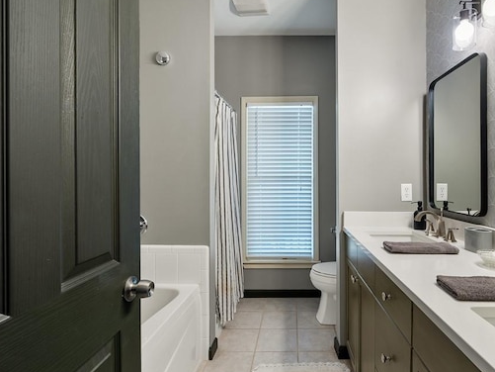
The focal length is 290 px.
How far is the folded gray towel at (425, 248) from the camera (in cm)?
134.8
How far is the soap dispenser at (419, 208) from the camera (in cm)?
195.6
